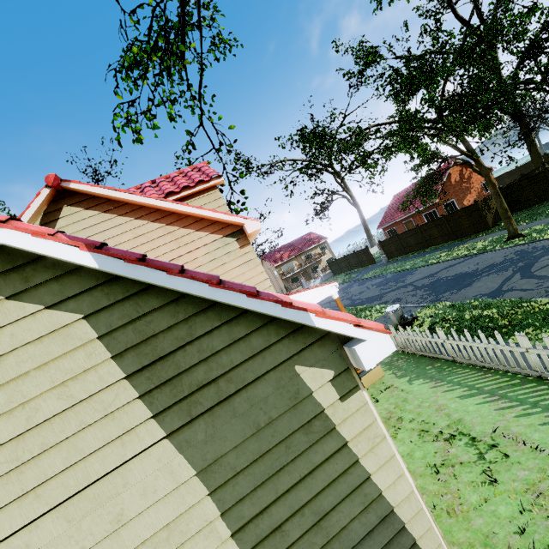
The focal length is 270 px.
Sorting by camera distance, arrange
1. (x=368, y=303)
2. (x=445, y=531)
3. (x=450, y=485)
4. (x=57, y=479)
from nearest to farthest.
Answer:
(x=57, y=479) → (x=445, y=531) → (x=450, y=485) → (x=368, y=303)

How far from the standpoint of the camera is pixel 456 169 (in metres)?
32.6

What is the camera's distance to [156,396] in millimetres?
2922

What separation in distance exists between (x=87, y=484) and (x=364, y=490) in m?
3.03

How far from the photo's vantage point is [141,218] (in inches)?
310

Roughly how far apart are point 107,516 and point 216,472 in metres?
1.06

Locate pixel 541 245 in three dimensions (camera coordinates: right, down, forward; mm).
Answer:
(13217, -1421, 13578)

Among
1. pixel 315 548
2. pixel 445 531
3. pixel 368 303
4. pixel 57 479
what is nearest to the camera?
pixel 57 479

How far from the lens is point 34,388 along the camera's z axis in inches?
105

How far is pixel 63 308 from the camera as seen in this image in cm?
282

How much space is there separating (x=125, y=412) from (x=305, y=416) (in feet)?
6.47

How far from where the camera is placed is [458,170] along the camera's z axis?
32656mm

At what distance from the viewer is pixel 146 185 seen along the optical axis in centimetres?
900

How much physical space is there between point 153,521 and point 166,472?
444 mm

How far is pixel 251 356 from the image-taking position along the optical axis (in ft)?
10.6

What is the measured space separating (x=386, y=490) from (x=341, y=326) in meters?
2.15

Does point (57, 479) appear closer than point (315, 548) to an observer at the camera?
Yes

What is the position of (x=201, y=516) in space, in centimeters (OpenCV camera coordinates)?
(-76, 252, 285)

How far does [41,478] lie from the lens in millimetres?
2582

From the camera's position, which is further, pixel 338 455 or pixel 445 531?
pixel 445 531

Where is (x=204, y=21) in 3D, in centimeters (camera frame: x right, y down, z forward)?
(-351, -1269, 1379)

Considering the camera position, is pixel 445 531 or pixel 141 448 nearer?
pixel 141 448

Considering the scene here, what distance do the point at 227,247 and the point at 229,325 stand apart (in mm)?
5428
